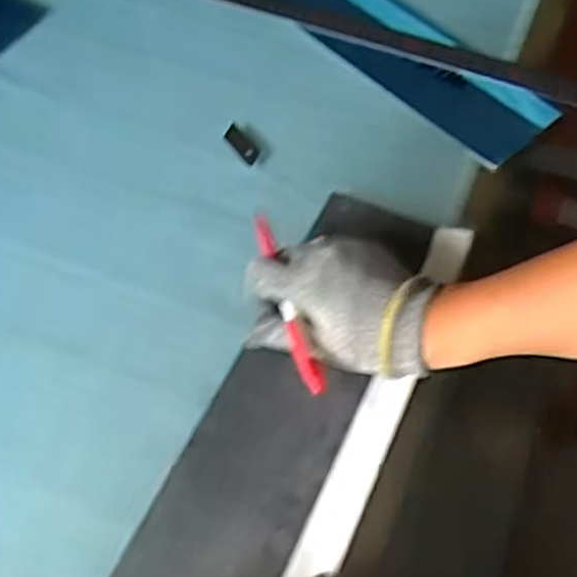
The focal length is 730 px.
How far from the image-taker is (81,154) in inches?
25.73

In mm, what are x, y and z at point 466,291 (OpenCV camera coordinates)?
(110, 1, 450)

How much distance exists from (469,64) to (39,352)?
429 mm

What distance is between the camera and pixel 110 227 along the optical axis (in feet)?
2.007

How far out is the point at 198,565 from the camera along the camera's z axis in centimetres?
47.0

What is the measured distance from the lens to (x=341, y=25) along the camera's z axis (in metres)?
0.689

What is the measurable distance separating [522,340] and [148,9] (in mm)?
511

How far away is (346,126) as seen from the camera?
0.618 m

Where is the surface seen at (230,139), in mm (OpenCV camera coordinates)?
(-50, -129, 625)

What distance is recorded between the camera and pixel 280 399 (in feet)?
1.656

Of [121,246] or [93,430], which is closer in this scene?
[93,430]

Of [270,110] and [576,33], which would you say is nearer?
[270,110]

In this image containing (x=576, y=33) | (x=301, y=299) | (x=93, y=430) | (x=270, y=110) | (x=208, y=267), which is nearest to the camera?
(x=301, y=299)

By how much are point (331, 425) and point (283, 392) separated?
3.9 centimetres

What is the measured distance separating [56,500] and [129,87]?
366 mm

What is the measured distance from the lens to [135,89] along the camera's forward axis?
0.680 meters

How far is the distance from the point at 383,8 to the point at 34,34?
0.356 m

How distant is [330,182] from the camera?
23.44 inches

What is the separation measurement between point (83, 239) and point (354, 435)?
274mm

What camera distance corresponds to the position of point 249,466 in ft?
1.609

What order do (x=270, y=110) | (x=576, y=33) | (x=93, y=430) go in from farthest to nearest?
(x=576, y=33) > (x=270, y=110) > (x=93, y=430)

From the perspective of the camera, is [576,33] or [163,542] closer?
[163,542]

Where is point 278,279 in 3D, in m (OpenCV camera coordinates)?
(-0.006, -0.007, 0.481)
